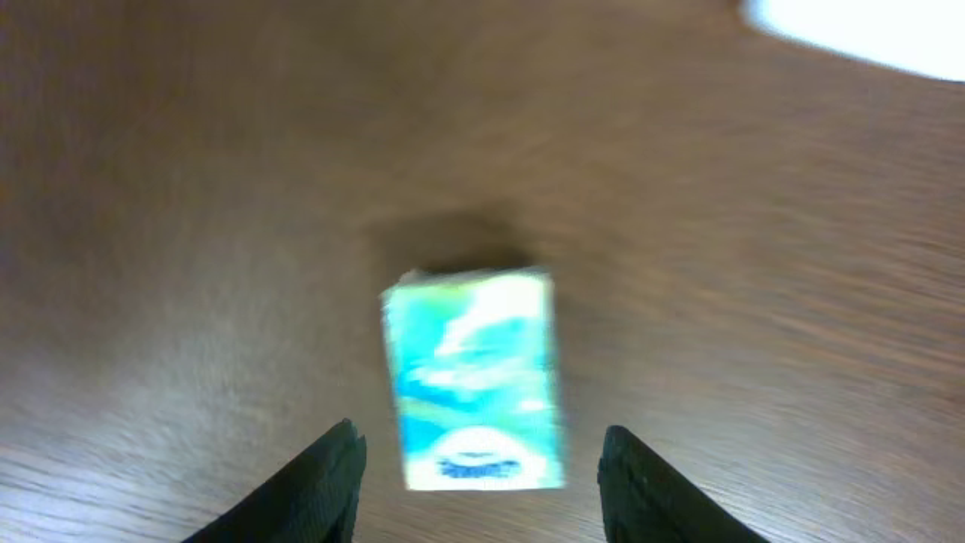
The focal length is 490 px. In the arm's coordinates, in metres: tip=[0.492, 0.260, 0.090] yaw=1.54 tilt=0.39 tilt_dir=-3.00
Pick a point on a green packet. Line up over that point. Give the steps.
Green packet: at (504, 352)
Where the gripper would land: (489, 388)
Gap right in the picture ≈ 0.005 m
Gap up in the picture ≈ 0.010 m
Picture right, in the arm's axes = (cos(yaw), sin(yaw)) = (cos(1.54), sin(1.54)) = (0.031, 1.000)
Picture up, in the arm's axes = (-sin(yaw), cos(yaw)) = (-1.000, 0.031)
Move = gap right × picture right + gap up × picture up = 0.005 × (0.031, 1.000) + 0.010 × (-1.000, 0.031) = (-0.010, 0.005) m
Target = tip + move = (0.492, 0.260) + (-0.010, 0.005) = (0.482, 0.265) m
Length of the move = √((-0.010)² + 0.005²) = 0.011 m
Lined up before moving (within 0.02 m)? 0.011 < 0.02, so yes
